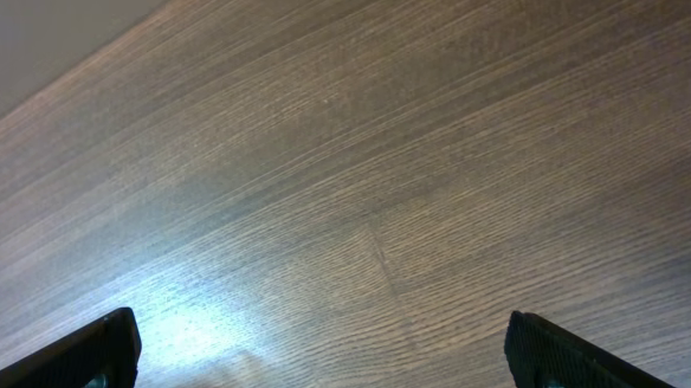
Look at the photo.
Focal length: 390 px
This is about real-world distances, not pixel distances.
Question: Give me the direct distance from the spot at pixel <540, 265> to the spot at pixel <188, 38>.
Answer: 35.4 cm

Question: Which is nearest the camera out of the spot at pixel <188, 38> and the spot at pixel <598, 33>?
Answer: the spot at pixel <598, 33>

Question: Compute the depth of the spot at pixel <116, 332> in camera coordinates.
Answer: 8.3 cm

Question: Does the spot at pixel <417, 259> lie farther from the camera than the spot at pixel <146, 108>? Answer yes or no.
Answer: no

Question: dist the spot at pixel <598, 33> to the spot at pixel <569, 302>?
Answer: 18.4 cm

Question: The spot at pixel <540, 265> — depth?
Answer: 25.3 cm

